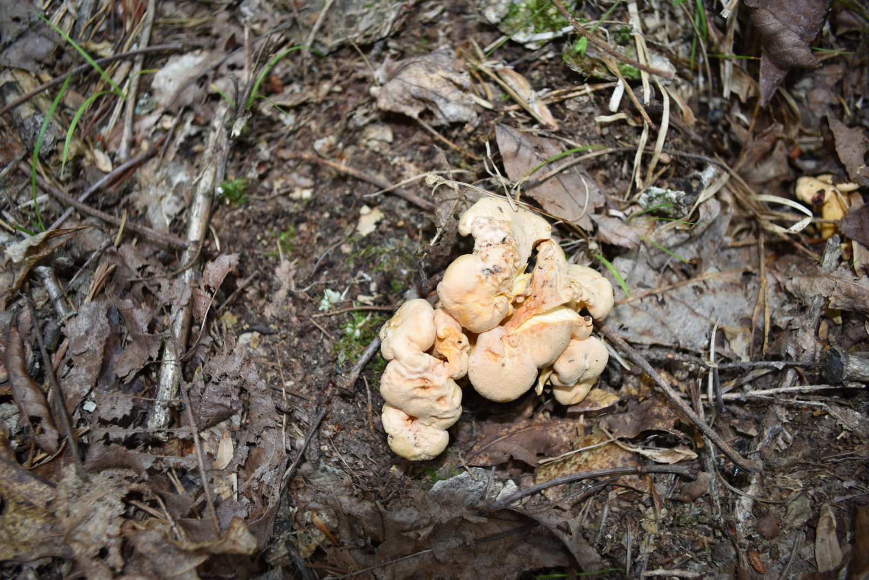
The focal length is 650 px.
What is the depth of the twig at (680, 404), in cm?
42.1
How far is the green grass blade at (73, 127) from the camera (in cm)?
56.3
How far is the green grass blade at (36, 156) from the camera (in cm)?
55.2
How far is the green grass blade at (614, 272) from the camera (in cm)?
46.9
